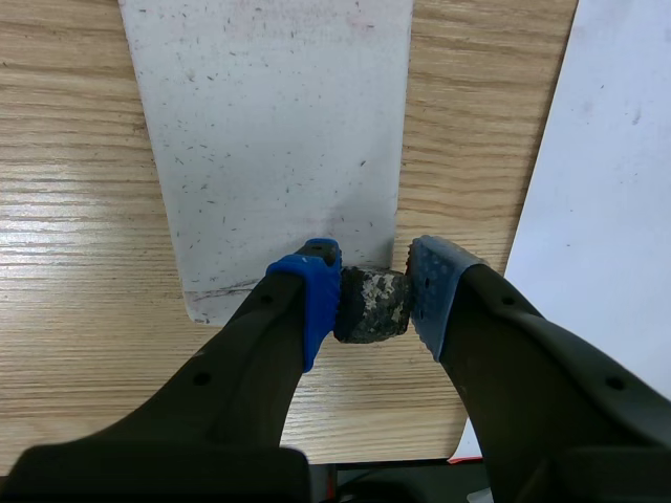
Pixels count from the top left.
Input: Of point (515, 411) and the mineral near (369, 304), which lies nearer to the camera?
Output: Point (515, 411) is closer to the camera.
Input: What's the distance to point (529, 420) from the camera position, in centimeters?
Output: The camera is 8.6 cm from point (529, 420).
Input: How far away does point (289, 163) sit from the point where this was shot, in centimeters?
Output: I'd estimate 10.0 cm.
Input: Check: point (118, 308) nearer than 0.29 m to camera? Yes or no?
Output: yes
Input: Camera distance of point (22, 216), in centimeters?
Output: Approximately 11.5 cm.
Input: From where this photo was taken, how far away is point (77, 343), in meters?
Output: Around 0.139 m.
